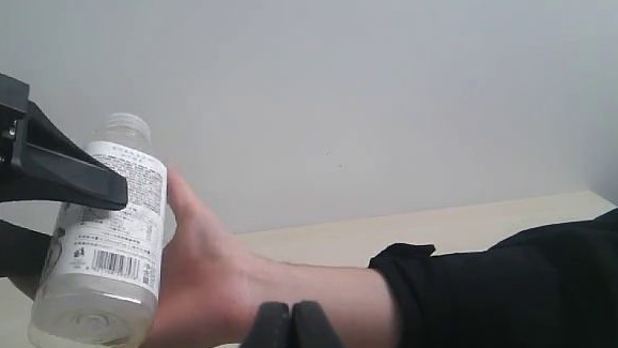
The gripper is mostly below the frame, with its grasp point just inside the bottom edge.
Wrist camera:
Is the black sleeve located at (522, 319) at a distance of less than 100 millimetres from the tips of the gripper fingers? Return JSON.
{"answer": false}

